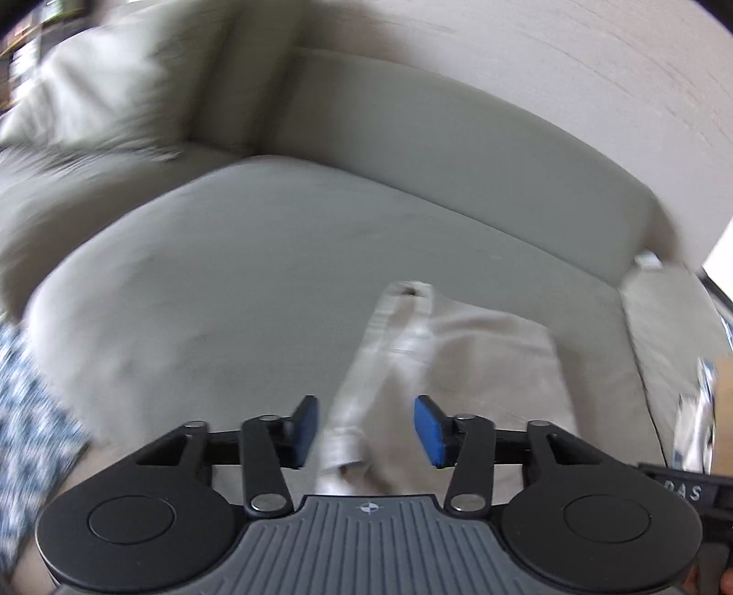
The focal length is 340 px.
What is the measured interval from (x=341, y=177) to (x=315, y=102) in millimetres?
212

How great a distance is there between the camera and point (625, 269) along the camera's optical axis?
627 millimetres

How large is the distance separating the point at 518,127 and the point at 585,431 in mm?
590

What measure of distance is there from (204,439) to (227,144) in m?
0.79

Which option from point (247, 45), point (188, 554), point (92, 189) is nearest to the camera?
point (188, 554)

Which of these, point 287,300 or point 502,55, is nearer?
point 287,300

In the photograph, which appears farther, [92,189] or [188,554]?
[92,189]

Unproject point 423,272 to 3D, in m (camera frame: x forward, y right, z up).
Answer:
(0.488, 0.072, 0.072)

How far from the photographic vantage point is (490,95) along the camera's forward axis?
58.2 cm

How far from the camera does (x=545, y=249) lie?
659 mm

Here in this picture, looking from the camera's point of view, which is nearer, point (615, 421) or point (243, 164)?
point (615, 421)

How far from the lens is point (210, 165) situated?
24.91 inches

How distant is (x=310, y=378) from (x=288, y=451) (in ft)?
0.71

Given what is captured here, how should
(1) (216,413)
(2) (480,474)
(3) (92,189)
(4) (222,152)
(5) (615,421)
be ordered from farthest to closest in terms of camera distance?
(4) (222,152) > (3) (92,189) > (5) (615,421) > (1) (216,413) > (2) (480,474)

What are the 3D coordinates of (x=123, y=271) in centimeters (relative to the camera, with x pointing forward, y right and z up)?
(35.4, -31.9, 6.5)

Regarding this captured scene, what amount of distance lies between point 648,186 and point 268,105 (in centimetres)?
96.1

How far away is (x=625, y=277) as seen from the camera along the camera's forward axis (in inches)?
24.95

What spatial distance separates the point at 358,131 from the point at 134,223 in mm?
484

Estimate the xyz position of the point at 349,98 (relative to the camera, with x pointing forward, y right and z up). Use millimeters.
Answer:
(634, -53, 486)

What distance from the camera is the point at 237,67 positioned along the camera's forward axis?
0.56 meters

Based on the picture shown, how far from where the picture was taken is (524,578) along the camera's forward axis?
0.04 m

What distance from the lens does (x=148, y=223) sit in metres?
0.42

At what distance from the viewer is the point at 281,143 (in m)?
0.70
